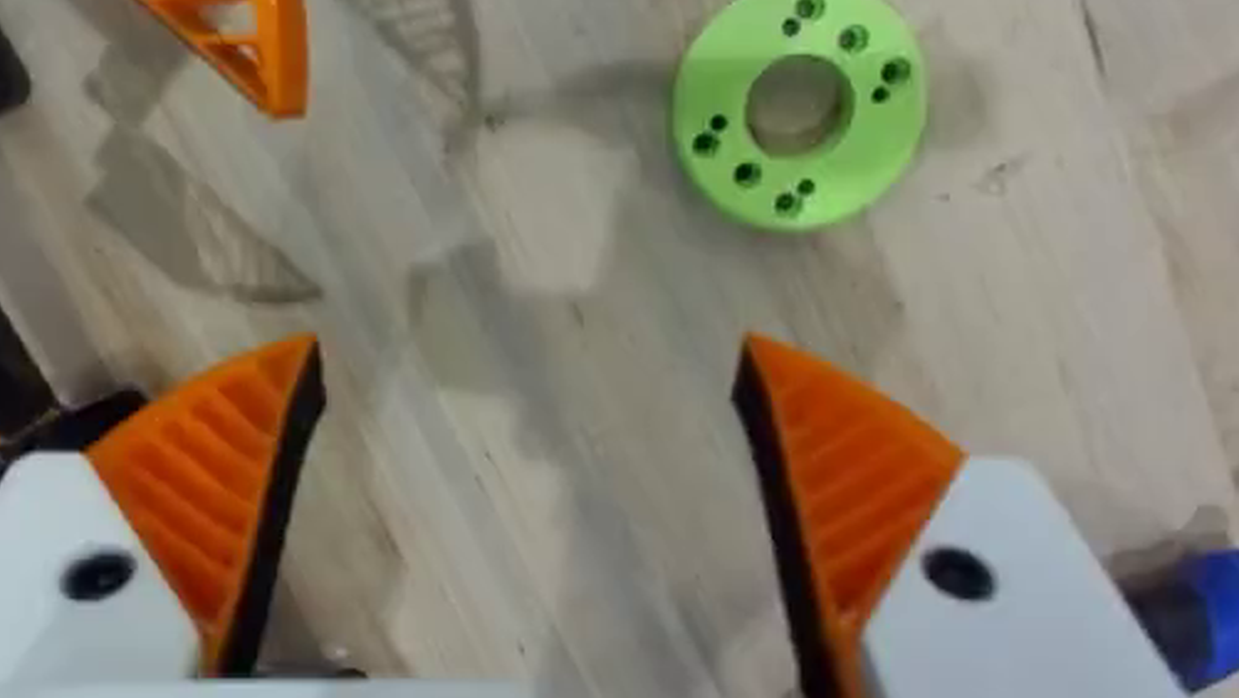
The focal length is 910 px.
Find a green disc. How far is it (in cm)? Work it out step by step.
Pixel: (804, 18)
Edges: (673, 103), (926, 103)
Span in pixels = 926 − 673 = 253 px
Physical span ≈ 8.8 cm
Distance from the camera = focal length × physical span / span in pixels = 910 × 8.8 / 253 = 31.7 cm
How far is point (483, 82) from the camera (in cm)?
35.7
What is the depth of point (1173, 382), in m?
0.352
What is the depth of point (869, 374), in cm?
36.8
